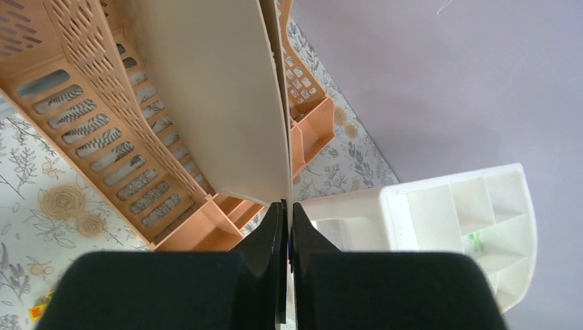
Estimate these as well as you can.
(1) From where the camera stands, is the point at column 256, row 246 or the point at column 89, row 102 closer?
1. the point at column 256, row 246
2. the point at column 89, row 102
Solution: 1. the point at column 256, row 246
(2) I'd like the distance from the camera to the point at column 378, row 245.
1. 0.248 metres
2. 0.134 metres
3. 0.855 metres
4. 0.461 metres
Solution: 1. 0.248 metres
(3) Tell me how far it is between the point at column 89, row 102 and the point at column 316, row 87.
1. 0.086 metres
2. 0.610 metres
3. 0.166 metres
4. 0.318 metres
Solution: 4. 0.318 metres
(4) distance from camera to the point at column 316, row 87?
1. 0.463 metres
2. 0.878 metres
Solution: 1. 0.463 metres
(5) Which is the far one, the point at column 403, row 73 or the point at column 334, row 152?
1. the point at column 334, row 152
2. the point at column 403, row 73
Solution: 1. the point at column 334, row 152
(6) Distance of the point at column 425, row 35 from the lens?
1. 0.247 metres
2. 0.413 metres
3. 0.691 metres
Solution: 2. 0.413 metres
